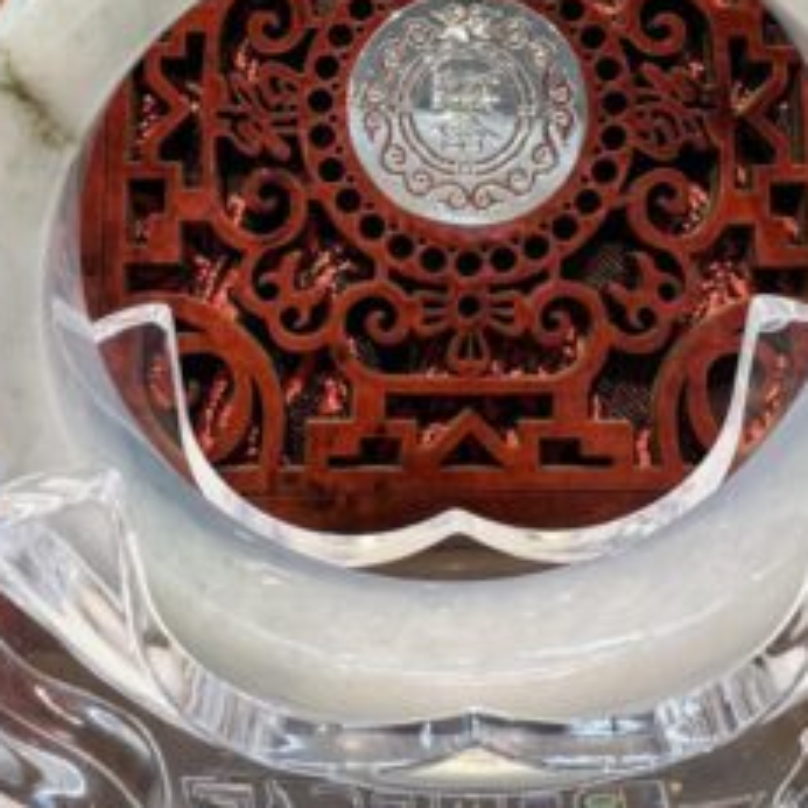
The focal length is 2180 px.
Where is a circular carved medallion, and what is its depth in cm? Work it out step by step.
Position in the image: (466, 110)
Endpoints: (351, 78), (582, 138)
Size in the image = √((582 - 351)² + (138 - 78)²) = 239 px
Actual size ≈ 2.2 cm
Distance from the camera = focal length × actual size / size in the image = 2180 × 2.2 / 239 = 20.1 cm
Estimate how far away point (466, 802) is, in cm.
16.7
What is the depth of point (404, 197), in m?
0.198
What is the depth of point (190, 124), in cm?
19.7
